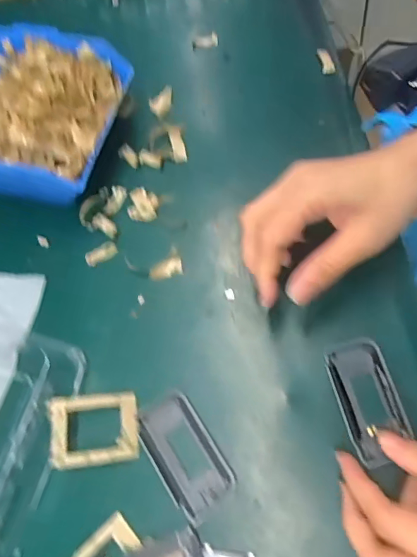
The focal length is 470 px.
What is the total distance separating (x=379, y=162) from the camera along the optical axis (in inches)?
10.76

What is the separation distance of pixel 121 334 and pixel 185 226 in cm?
9.7

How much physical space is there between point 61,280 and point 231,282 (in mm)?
131

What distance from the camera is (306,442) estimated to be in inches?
12.13

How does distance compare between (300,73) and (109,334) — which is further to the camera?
(300,73)

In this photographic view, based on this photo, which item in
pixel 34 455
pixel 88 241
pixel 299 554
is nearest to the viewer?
pixel 299 554

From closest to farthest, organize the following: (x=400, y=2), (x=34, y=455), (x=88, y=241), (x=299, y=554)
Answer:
(x=299, y=554) < (x=34, y=455) < (x=88, y=241) < (x=400, y=2)

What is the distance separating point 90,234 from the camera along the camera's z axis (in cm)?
38.0

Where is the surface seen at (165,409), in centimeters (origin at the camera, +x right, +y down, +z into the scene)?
(-2.7, 8.5, 32.0)

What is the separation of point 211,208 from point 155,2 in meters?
0.252

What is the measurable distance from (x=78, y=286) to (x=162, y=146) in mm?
136

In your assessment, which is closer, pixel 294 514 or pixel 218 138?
pixel 294 514

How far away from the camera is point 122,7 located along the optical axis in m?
0.477

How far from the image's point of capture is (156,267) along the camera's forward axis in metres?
0.361

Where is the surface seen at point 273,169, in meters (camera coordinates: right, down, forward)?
(0.056, -0.093, 0.382)

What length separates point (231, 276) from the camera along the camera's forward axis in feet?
1.156

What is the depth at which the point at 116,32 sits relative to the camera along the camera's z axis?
1.581 ft

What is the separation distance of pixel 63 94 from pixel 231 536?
32.7 cm

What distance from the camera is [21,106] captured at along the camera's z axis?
14.12 inches

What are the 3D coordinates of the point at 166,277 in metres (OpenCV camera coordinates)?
(-0.030, -0.002, 0.358)

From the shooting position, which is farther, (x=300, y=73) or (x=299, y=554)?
(x=300, y=73)

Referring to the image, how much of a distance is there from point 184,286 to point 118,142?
14.8 cm

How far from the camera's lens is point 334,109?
391mm
